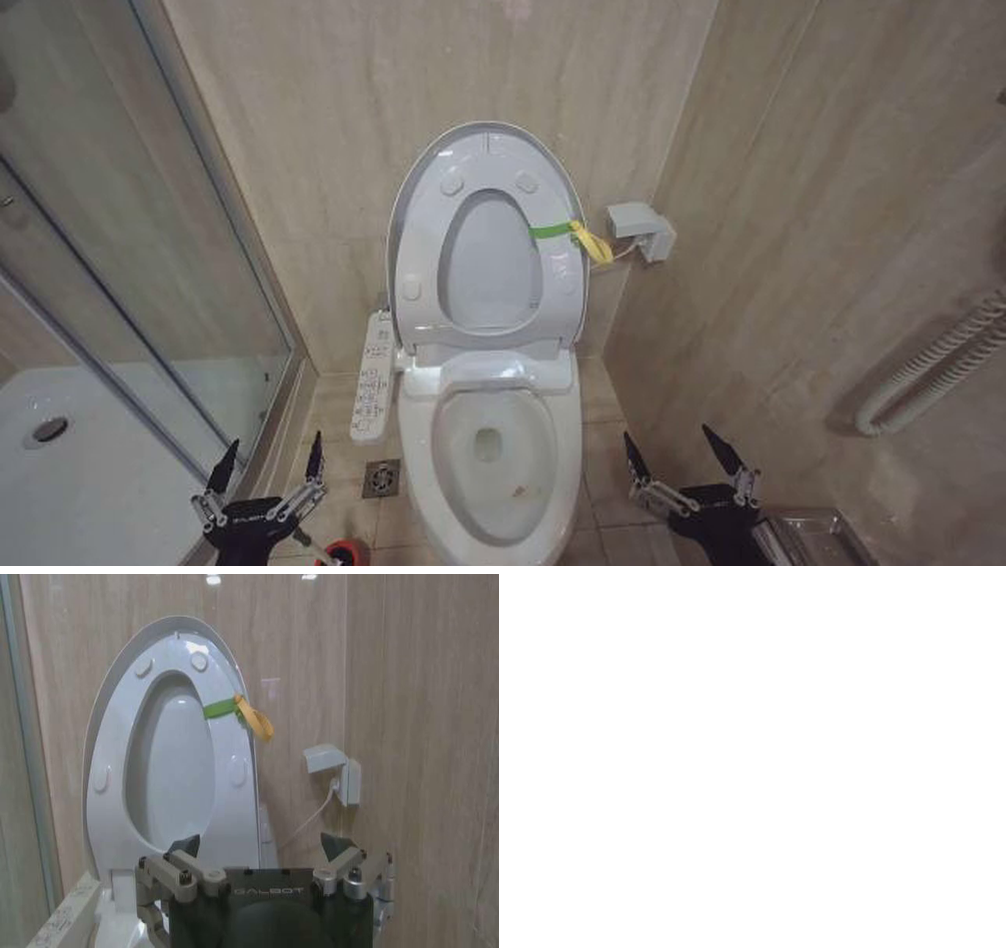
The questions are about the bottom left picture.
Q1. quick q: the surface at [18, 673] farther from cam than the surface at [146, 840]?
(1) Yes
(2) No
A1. (1) Yes

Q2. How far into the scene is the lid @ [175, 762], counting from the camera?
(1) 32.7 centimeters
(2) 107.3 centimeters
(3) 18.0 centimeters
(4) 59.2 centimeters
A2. (4) 59.2 centimeters

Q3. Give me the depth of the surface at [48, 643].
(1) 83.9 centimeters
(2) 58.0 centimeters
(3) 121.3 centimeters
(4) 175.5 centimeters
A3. (1) 83.9 centimeters

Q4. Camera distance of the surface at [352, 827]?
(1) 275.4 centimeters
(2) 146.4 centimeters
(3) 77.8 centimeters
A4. (3) 77.8 centimeters

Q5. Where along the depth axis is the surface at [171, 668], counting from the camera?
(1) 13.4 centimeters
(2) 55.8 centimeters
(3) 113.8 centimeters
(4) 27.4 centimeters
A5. (2) 55.8 centimeters

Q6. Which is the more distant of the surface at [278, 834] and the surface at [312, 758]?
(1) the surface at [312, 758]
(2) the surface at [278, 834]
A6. (2) the surface at [278, 834]

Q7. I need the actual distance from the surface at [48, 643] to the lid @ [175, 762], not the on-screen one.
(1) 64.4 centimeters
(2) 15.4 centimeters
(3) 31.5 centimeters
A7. (1) 64.4 centimeters

